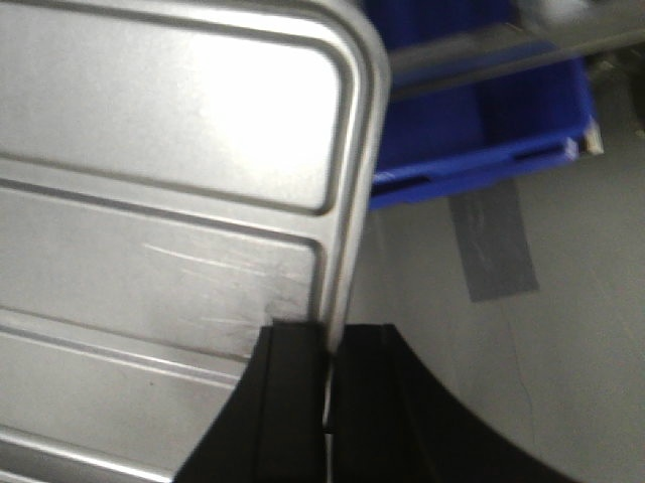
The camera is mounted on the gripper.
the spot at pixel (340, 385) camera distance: 0.09 m
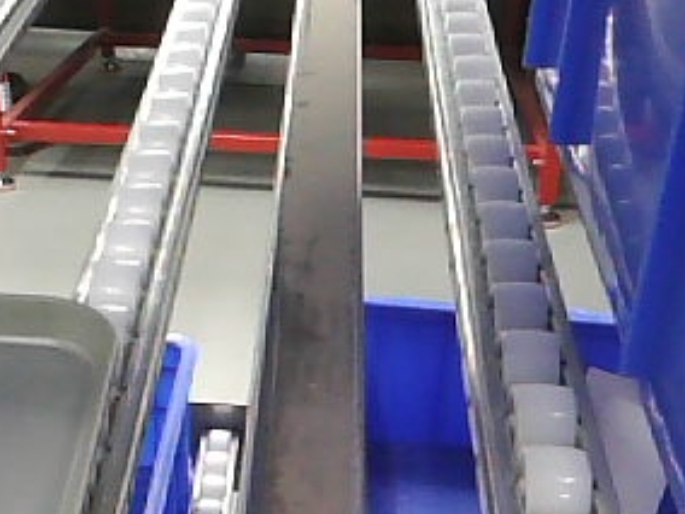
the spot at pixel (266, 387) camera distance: 0.43 m
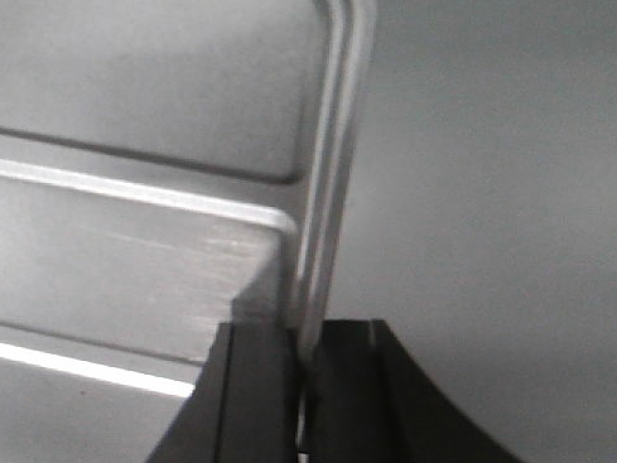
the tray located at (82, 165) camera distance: 0.12 m
